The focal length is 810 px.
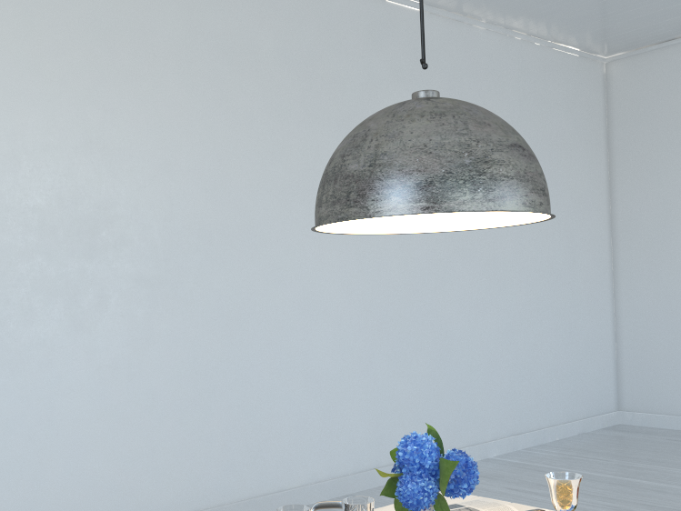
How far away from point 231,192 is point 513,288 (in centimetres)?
300

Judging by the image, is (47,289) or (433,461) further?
(47,289)

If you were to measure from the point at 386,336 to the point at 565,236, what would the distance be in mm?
2541

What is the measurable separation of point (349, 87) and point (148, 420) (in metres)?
2.78

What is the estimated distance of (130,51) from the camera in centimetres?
477

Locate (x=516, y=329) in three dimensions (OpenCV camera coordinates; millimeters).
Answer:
(1546, 652, 7077)

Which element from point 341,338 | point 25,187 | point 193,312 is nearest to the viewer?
point 25,187

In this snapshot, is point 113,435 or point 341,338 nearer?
point 113,435

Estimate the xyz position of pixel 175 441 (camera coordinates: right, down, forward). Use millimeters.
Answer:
(-996, 1119, 4779)

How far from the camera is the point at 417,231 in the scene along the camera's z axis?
232cm

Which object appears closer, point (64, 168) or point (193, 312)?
point (64, 168)

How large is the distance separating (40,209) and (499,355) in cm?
408

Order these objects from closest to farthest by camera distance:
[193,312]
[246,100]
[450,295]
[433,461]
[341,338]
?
[433,461], [193,312], [246,100], [341,338], [450,295]

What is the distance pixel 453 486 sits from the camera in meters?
1.98

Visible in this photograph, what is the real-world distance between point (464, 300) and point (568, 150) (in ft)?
6.94

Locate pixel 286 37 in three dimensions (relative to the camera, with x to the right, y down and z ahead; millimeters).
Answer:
(-366, -1474, 5562)

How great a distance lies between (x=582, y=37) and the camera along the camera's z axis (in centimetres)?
755

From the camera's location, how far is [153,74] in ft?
15.9

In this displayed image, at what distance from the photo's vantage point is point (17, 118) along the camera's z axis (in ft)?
14.1

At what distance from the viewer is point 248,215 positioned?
5.25 m

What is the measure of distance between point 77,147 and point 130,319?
1011 mm

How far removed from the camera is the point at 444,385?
21.0 ft

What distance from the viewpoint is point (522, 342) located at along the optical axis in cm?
712
